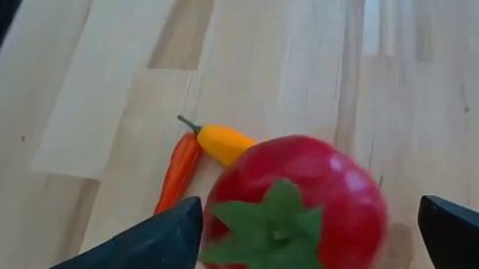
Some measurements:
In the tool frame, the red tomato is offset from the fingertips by 0.006 m to the left, 0.019 m up and 0.001 m back.
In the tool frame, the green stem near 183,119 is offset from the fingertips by 0.066 m to the left, 0.011 m up and 0.079 m forward.
